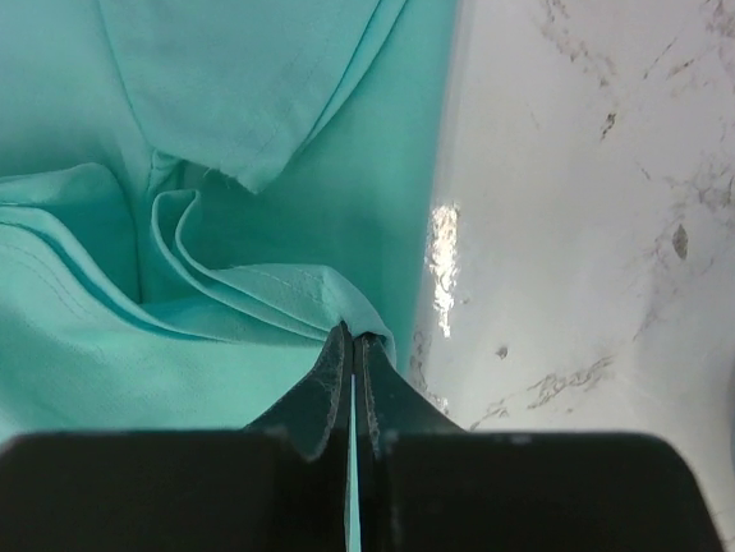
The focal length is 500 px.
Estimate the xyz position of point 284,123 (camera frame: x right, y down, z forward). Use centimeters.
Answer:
(-2.9, -5.3, 17.3)

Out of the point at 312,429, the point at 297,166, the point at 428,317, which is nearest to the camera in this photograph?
the point at 312,429

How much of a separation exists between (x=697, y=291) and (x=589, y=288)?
0.043 m

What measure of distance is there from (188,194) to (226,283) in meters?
0.043

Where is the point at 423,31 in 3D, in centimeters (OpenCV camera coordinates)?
(2.0, -8.5, 17.2)

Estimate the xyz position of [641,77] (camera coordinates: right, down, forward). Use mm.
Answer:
(97, -71, 176)

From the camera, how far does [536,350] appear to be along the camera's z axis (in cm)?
20.9

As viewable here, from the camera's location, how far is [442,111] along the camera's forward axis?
18.1 cm

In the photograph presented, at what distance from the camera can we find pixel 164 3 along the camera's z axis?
0.547 ft

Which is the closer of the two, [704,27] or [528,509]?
[528,509]

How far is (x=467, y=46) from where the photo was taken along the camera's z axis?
0.175 m

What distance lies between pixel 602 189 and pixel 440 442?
18.1cm

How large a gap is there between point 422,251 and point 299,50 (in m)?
0.086

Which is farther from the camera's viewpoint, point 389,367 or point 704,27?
point 704,27

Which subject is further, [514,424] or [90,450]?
[514,424]

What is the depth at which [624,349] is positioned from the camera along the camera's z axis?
208mm

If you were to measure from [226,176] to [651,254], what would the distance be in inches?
6.53

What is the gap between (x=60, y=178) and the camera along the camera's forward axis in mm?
168

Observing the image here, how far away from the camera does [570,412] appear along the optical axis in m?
0.217

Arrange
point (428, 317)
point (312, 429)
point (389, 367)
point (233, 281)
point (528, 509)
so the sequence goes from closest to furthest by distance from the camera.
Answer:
1. point (528, 509)
2. point (312, 429)
3. point (389, 367)
4. point (233, 281)
5. point (428, 317)

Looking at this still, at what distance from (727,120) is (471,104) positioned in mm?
93

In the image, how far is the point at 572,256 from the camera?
19.6 cm

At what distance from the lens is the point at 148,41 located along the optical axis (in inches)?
6.61
